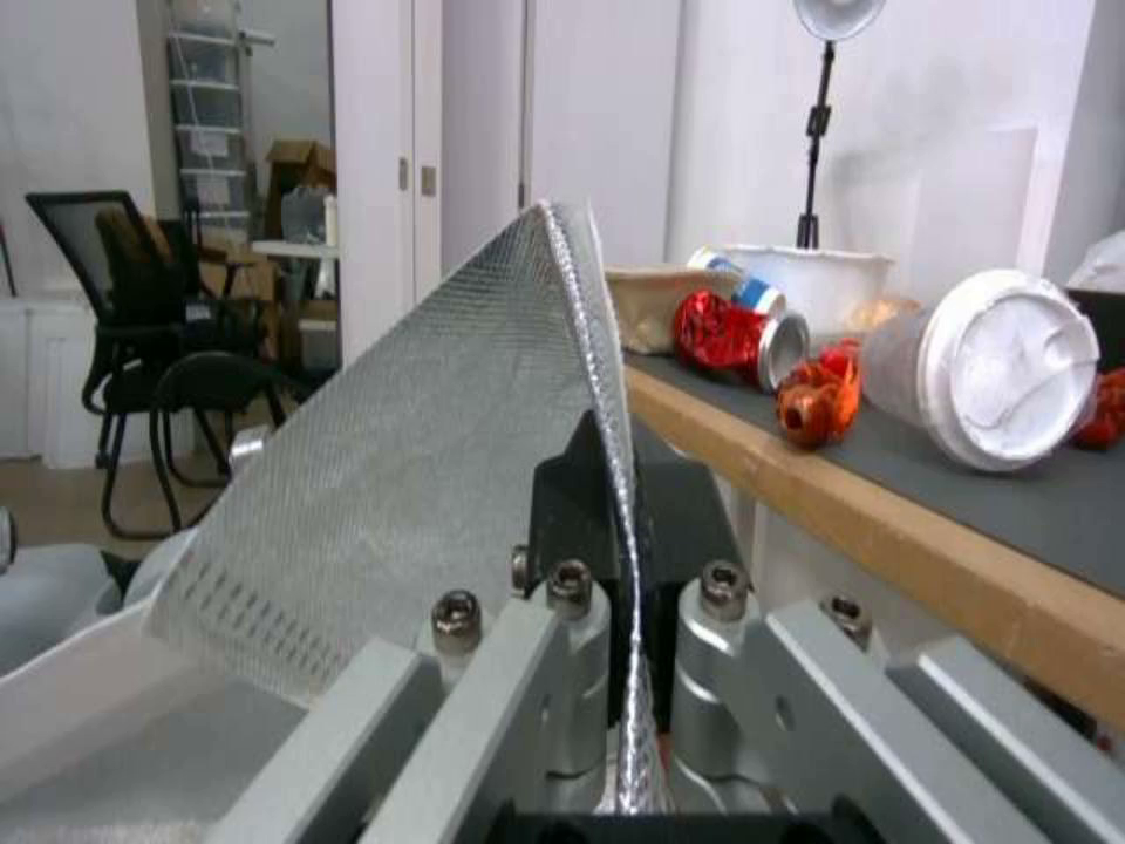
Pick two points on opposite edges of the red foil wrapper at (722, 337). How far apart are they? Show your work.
Real size ~ 6.5 cm
Edge pixels: (711, 370), (734, 306)
Size in pixels = sqrt((734 - 711)**2 + (370 - 306)**2) = 68 px
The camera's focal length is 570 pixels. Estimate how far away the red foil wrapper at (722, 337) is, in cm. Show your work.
Depth = focal length * real size / size in pixels = 570 * 6.5 / 68 = 54.5 cm
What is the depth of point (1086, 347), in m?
0.30
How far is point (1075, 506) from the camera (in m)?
0.29
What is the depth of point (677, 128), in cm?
152.0
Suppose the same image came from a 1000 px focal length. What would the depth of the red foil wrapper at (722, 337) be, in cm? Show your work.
Depth = focal length * real size / size in pixels = 1000 * 6.5 / 68 = 95.6 cm
